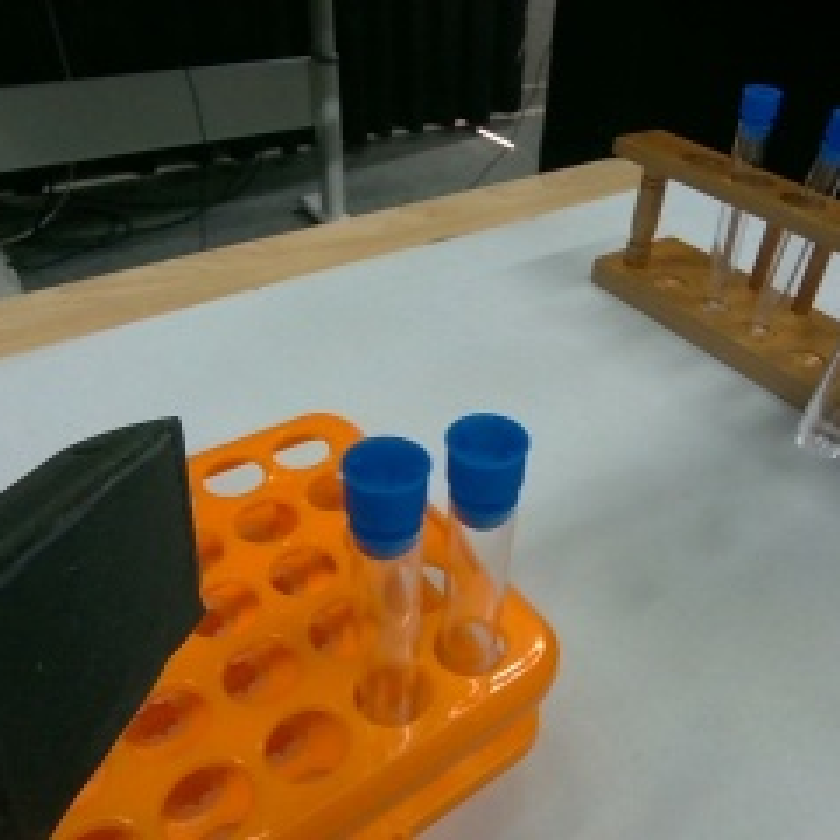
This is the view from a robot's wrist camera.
The length of the blue cap at [386, 463] is about 0.022 m.
The blue cap at [386, 463] measures 0.014 m across.
Of the blue cap at [386, 463] and the orange rack at [250, 757], the one sitting further away is the orange rack.
Straight-line distance, the blue cap at [386, 463] to the orange rack at [250, 757]: 0.077 m.
